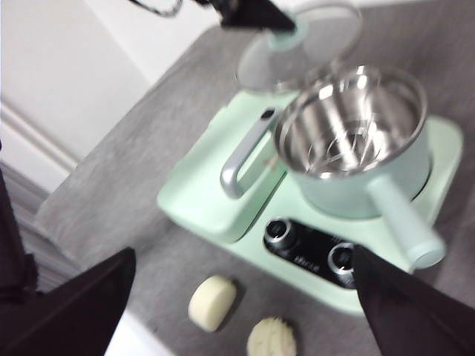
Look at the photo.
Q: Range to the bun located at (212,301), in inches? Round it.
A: 16 in
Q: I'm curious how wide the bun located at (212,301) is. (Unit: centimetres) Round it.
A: 5 cm
